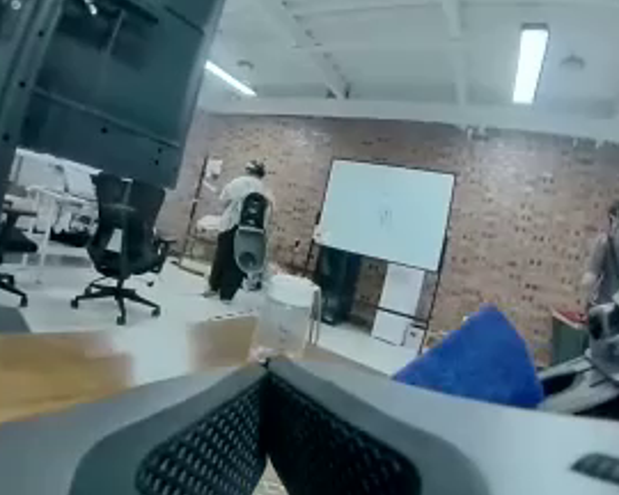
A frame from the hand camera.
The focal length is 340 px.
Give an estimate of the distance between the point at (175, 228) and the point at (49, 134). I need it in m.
3.97 m
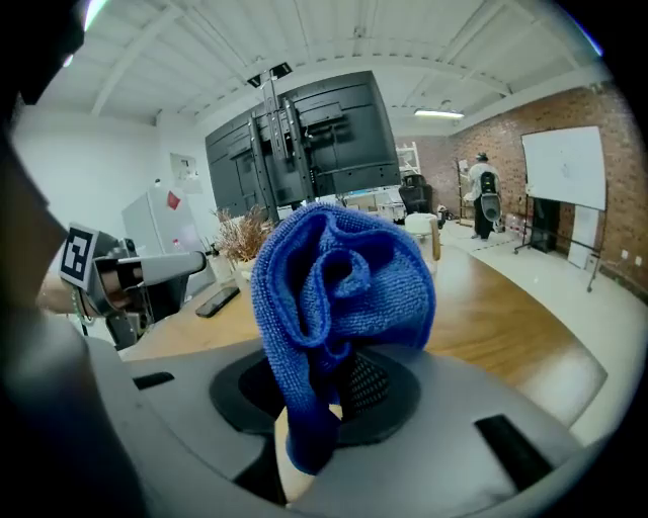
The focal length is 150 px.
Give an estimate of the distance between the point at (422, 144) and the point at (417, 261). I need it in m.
4.33 m
